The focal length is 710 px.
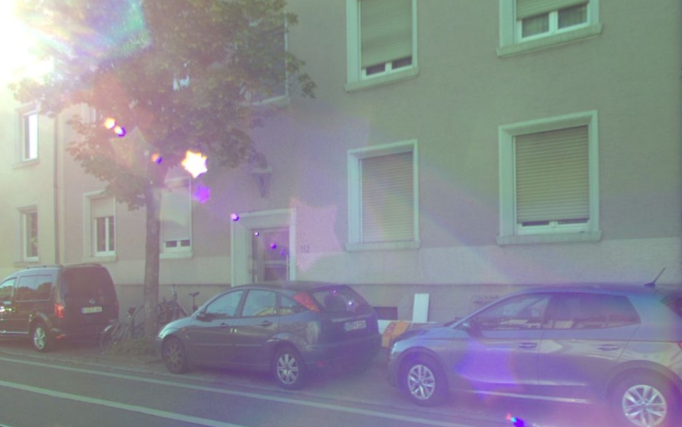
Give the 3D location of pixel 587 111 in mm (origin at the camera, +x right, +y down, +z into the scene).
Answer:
(3831, -1521, 11379)

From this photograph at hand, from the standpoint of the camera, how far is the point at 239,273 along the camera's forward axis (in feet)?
53.0

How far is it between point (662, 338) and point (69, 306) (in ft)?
38.5

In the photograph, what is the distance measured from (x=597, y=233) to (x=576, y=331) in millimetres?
4050

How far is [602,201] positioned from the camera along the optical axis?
11117 mm

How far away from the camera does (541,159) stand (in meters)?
12.0

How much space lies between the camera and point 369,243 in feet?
46.3

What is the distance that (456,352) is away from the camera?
822 centimetres

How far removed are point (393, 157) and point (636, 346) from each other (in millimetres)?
7381

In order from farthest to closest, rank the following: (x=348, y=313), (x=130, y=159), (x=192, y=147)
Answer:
(x=130, y=159) > (x=192, y=147) > (x=348, y=313)

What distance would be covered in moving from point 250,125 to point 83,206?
23.6ft

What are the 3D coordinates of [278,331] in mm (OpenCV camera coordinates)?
(-905, 1649, 10005)

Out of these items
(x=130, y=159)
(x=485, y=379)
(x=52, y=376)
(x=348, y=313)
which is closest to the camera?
(x=485, y=379)

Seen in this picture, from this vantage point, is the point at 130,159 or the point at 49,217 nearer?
the point at 130,159

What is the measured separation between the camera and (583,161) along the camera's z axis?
37.9ft

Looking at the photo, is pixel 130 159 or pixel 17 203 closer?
pixel 130 159

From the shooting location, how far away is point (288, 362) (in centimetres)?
986

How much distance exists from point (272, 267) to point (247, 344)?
221 inches

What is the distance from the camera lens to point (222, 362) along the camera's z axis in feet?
35.2

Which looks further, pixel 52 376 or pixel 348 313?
pixel 52 376

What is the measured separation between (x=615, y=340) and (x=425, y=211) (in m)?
6.14

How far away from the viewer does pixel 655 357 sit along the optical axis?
691 cm

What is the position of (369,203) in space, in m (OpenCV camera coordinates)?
(0.55, -0.19, 14.12)
